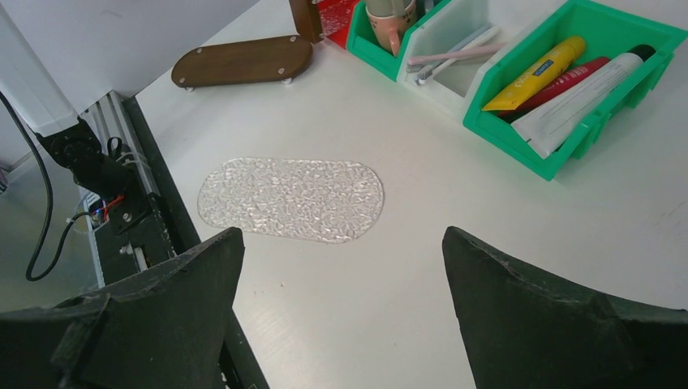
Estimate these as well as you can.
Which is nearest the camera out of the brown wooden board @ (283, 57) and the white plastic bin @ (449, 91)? white plastic bin
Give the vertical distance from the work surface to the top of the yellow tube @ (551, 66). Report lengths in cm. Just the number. 6.4
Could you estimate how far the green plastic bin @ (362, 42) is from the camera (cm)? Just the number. 52.5
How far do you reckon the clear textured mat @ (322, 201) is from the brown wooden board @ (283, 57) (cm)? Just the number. 28.6
